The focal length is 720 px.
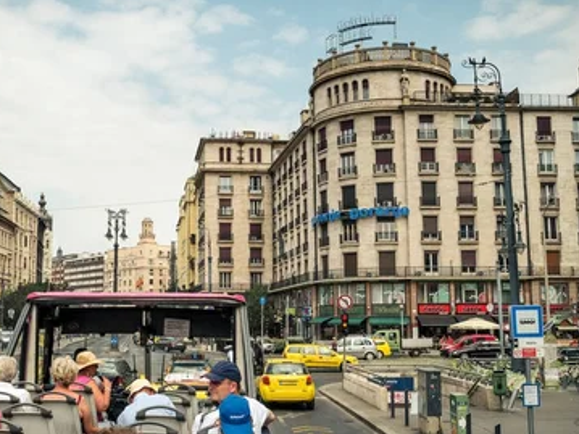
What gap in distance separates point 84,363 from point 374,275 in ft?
171

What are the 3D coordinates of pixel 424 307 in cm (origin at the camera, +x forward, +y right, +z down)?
(5818, 1064, 716)

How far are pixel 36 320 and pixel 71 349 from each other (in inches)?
100

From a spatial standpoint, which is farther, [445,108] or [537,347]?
[445,108]

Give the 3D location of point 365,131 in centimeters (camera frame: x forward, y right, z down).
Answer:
(6046, 622, -710)

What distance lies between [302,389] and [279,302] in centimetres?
5551

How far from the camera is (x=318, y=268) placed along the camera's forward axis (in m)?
63.4

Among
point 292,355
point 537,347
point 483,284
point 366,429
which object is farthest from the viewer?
point 483,284

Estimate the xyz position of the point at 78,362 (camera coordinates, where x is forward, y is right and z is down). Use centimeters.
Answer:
(786, -237, 164)

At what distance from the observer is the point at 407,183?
59641 millimetres

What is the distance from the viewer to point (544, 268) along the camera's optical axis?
5875 cm

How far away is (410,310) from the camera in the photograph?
2287 inches

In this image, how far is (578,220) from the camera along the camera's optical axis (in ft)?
201

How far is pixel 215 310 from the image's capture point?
9867 millimetres

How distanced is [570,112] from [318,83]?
68.7 ft

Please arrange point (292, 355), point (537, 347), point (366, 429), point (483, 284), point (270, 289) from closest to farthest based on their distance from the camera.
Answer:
point (537, 347), point (366, 429), point (292, 355), point (483, 284), point (270, 289)

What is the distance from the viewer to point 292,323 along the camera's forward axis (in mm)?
71347

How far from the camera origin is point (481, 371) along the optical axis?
24.6 m

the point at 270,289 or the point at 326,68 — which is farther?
the point at 270,289

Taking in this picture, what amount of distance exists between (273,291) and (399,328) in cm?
2251

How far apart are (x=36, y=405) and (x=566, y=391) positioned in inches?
924

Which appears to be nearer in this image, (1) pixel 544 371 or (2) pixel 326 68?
(1) pixel 544 371

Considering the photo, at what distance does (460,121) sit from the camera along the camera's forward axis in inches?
2390
